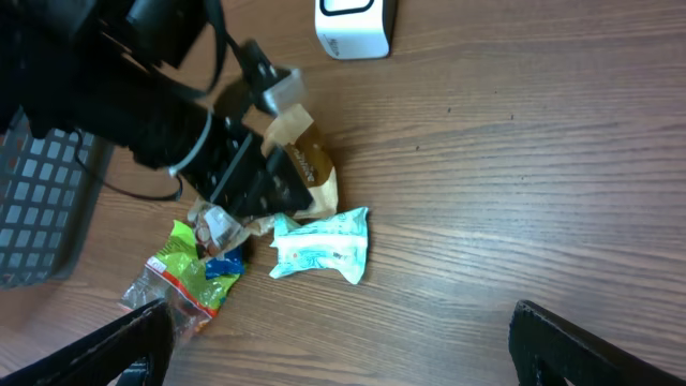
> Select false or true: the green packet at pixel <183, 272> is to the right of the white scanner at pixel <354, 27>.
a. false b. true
a. false
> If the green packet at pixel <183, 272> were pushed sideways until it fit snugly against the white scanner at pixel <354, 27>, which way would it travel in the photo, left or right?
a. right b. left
a. right
